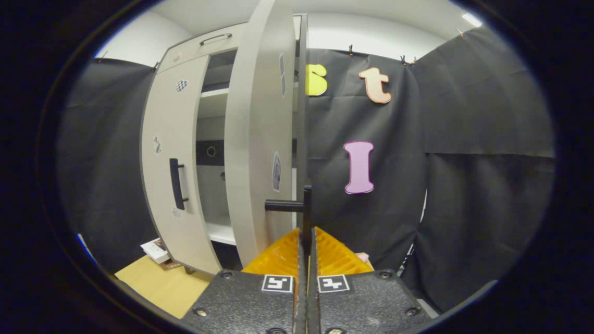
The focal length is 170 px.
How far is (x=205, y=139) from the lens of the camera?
68.6cm

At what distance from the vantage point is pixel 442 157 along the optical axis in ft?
2.17

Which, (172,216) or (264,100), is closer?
(264,100)

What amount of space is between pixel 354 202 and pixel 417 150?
0.53 metres

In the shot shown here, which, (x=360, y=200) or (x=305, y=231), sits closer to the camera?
(x=305, y=231)

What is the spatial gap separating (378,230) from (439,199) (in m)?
0.44

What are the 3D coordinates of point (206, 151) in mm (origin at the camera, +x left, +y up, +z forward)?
(422, 78, 697)

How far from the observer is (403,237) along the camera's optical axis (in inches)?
35.07

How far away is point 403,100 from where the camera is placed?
0.81 meters

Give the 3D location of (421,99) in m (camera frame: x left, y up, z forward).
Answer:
(-0.789, 0.490, 0.769)

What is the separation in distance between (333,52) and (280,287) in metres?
1.21

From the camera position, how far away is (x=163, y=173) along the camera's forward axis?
0.37m

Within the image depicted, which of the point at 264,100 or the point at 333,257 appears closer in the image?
the point at 333,257

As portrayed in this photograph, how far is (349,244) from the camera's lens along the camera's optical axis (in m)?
0.92

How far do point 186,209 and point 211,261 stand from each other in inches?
8.79

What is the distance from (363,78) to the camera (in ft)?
2.67

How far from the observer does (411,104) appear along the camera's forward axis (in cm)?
80.0

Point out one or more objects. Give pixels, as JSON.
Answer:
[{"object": "booklet", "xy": [153, 250]}]
